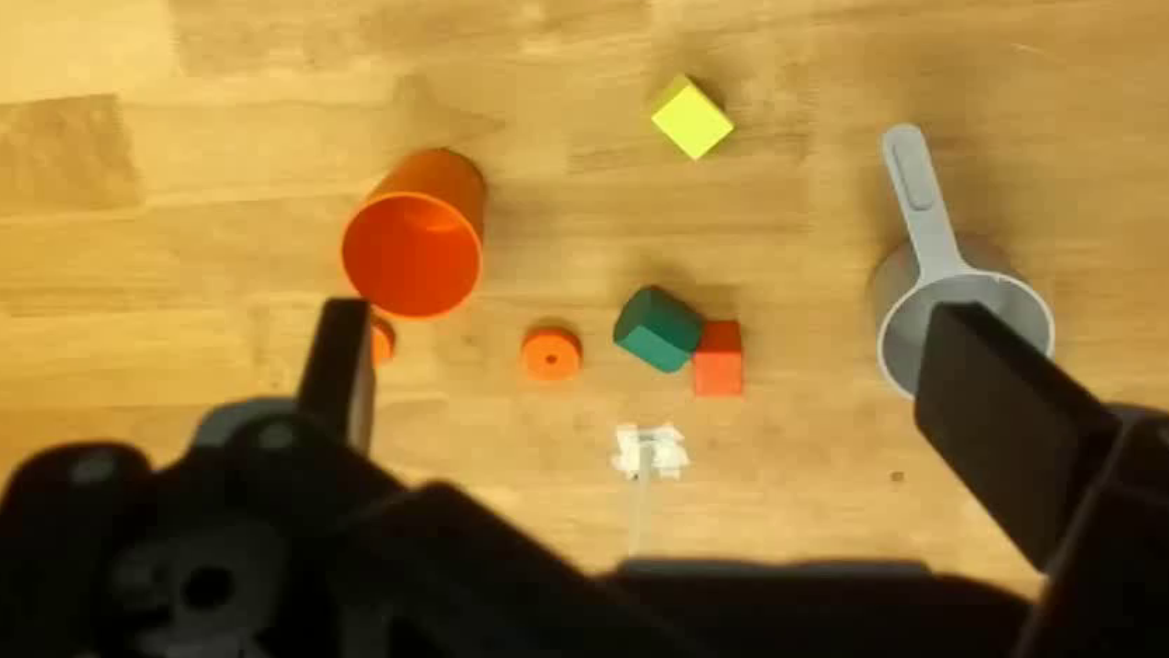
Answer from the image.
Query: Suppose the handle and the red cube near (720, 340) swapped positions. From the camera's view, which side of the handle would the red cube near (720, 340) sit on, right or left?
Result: Right.
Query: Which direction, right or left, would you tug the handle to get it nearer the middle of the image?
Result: Left.
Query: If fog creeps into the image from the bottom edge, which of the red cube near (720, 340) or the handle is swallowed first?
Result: The red cube.
